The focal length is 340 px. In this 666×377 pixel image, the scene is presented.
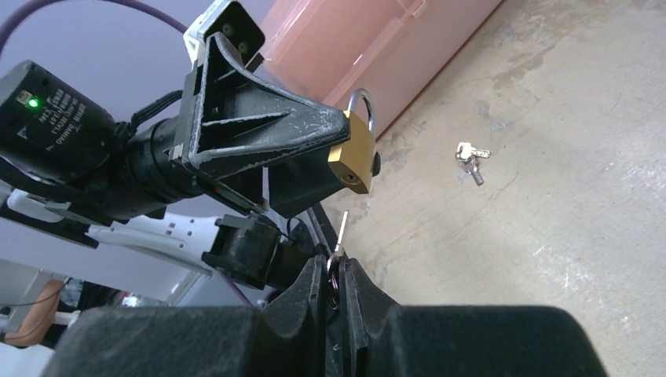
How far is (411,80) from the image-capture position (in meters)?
0.49

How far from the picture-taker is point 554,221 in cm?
29.6

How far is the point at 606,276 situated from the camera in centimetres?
25.1

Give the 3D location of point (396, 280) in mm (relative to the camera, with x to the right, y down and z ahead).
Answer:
(66, 101, 395)

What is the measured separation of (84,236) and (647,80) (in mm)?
660

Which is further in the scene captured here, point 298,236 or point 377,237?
point 298,236

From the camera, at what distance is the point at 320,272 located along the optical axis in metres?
0.11

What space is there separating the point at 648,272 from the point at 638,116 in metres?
0.13

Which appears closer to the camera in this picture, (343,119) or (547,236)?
(343,119)

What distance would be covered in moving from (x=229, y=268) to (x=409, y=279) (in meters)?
0.21

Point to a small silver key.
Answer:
(343,230)

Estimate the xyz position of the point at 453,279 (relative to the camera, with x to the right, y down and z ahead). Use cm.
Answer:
(11.5, 8.6, 34.2)

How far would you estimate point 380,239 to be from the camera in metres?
0.44

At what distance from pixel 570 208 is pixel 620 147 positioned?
64 mm

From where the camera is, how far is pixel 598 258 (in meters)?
0.26

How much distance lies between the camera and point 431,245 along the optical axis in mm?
380

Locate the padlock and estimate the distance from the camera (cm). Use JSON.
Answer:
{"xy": [353, 161], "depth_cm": 17.1}

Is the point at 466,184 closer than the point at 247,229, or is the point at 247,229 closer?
the point at 466,184

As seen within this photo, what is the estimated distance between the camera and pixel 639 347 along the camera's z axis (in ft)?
0.73
